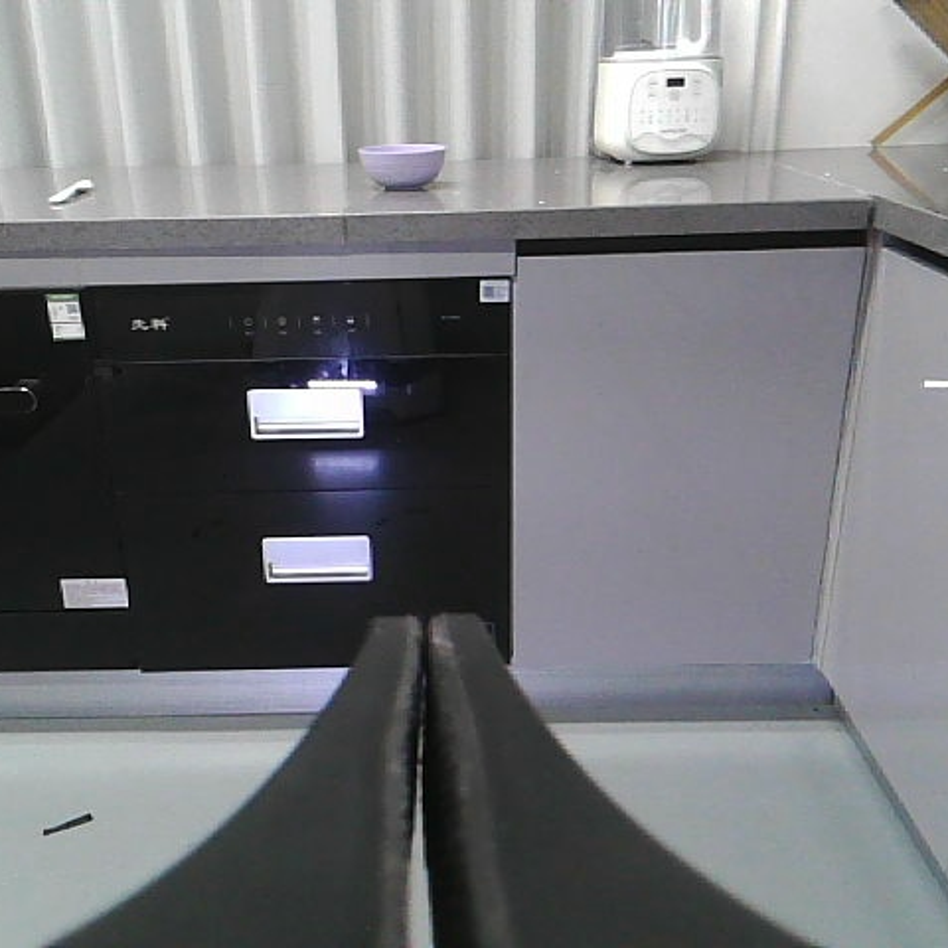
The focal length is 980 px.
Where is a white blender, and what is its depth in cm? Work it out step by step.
Pixel: (658, 78)
Edges: (597, 81), (719, 81)
Apparent size = 719 - 597 = 122 px
Actual size: about 20.1 cm
Distance = focal length * actual size / apparent size = 980 * 20.1 / 122 = 161.5 cm
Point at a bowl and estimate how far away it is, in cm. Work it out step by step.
Pixel: (395, 166)
Edges: (364, 166), (441, 166)
Apparent size = 441 - 364 = 77 px
Actual size: about 11.3 cm
Distance = focal length * actual size / apparent size = 980 * 11.3 / 77 = 143.8 cm
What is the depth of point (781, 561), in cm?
146.4
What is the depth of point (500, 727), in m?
0.090
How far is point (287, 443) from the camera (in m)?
1.407
